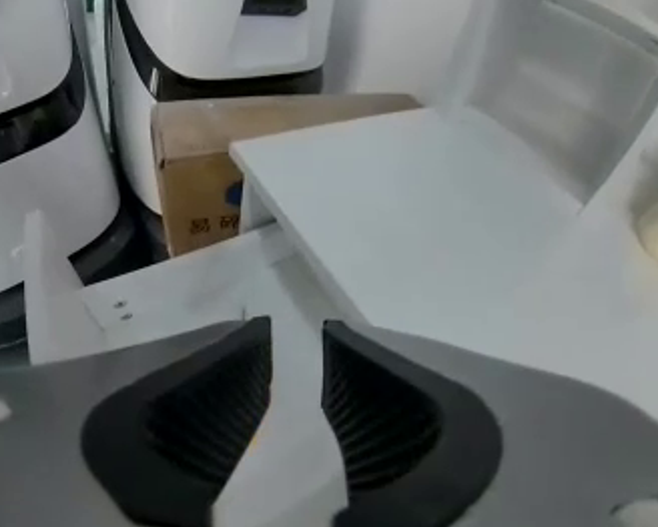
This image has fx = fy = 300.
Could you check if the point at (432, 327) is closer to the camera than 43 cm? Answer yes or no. yes
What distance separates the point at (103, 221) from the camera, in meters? The point at (103, 221) sits about 0.682 m away.
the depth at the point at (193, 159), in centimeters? It's 37.2 cm away.
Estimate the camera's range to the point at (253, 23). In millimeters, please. Close to 471 mm.
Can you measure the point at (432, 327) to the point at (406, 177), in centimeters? Just about 16.6 cm.
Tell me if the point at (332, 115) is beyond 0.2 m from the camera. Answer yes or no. yes
